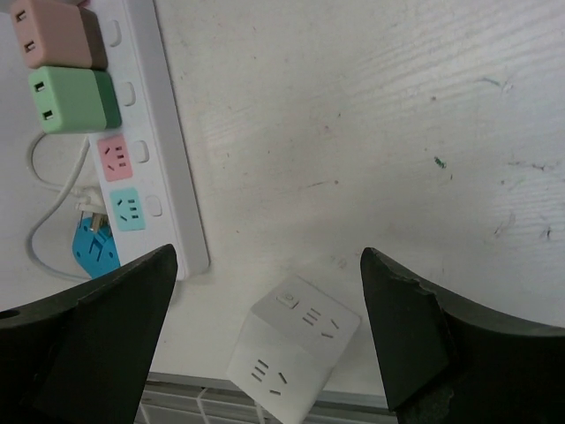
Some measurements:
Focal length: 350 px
Query: I need to know whether the green adapter is less than 10 in from the hand's fingertips. (Y/N)
Result: Y
Query: In a straight line, how far is the blue plug from the fingertips? Tell me briefly.
Result: 10.2 in in a straight line.
Query: The distance from the gripper fingertips to the free pink socket at (112, 149) is what? Tell me briefly.
Result: That's about 7.4 in.
